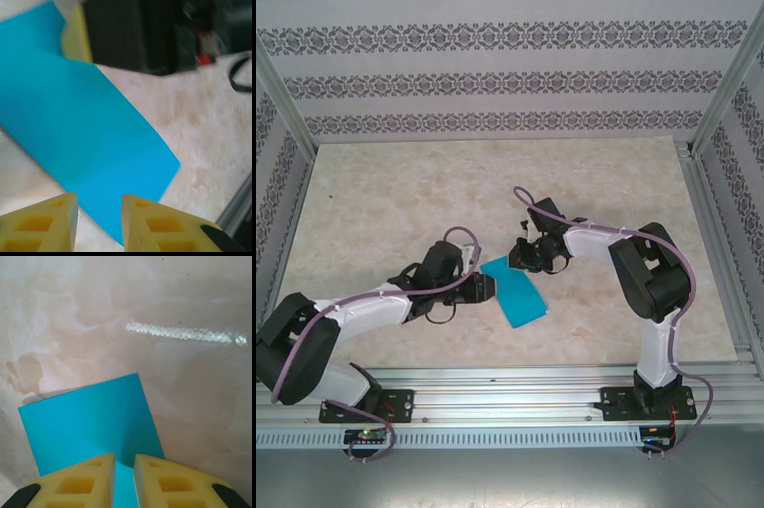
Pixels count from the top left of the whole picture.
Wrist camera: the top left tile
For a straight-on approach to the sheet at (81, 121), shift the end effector 0.015 m to the left and 0.004 m up.
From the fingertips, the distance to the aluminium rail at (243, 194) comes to 0.381 m.
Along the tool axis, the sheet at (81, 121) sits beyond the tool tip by 0.082 m.
